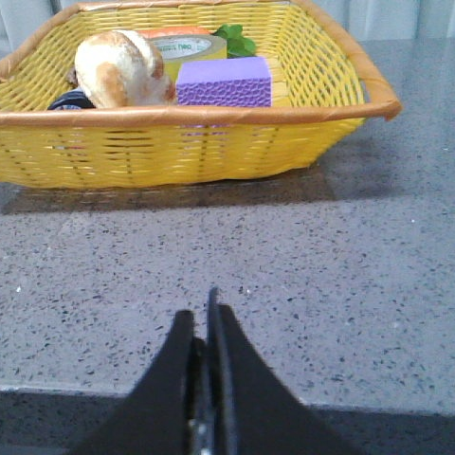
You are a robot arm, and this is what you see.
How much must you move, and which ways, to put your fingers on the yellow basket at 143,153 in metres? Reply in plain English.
Travel 0.036 m left, 0.008 m up and 0.178 m forward.
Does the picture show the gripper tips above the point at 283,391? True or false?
True.
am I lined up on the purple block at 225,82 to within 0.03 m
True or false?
False
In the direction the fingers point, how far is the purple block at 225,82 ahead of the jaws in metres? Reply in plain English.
Close to 0.203 m.
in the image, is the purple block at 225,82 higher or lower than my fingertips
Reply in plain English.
The purple block at 225,82 is higher in the image.
